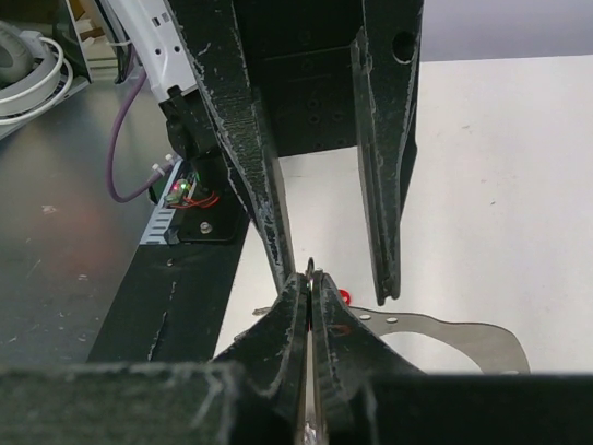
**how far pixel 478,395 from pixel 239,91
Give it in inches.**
approx. 5.2 in

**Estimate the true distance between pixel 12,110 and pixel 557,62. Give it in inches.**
approx. 31.5 in

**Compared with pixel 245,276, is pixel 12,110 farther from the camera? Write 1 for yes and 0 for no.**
1

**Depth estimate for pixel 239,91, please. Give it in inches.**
approx. 5.9 in

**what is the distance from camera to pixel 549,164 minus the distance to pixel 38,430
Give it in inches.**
approx. 19.8 in

